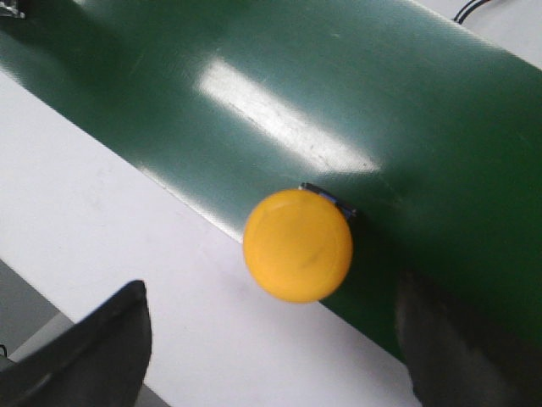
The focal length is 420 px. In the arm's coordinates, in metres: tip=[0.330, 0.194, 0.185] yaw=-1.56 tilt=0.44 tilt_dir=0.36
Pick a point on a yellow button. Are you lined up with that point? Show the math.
Yellow button: pixel (298, 237)
Going straight down, the gripper lands at: (287, 296)
Error right in the image ≈ 0.004 m
Error up in the image ≈ 0.018 m
Image right, in the arm's axes = (cos(yaw), sin(yaw)) = (cos(-1.56), sin(-1.56)) = (0.011, -1.000)
Image up, in the arm's axes = (-sin(yaw), cos(yaw)) = (1.000, 0.011)
Move = error right * image right + error up * image up = 0.004 * (0.011, -1.000) + 0.018 * (1.000, 0.011) = (0.018, -0.004) m
New position = tip + move = (0.330, 0.194) + (0.018, -0.004) = (0.348, 0.190) m
Distance to move = sqrt(0.018^2 + (-0.004)^2) = 0.018 m
Lined up (within 0.02 m)? 0.018 < 0.02, so yes
